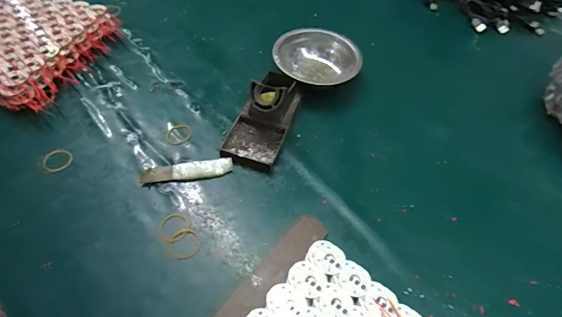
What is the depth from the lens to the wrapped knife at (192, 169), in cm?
44.0
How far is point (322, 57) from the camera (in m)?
0.545
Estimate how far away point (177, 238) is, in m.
0.387
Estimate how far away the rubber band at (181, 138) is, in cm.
48.0
